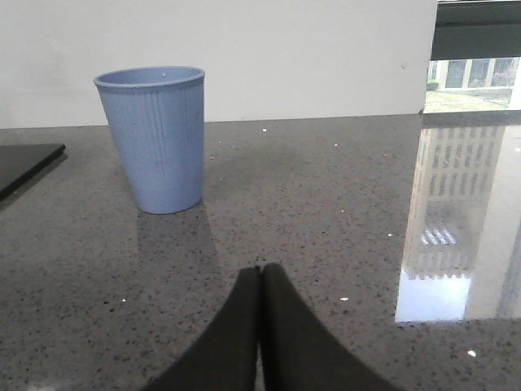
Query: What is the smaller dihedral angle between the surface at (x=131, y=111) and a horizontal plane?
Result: Roughly 82°
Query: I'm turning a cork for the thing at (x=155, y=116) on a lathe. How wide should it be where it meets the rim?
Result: Roughly 7.7 cm
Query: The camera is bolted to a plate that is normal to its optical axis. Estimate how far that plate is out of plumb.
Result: Roughly 26°
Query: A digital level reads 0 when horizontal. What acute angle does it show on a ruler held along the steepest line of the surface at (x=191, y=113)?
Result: Roughly 83°
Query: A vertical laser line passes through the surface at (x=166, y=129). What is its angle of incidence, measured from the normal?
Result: Roughly 82°
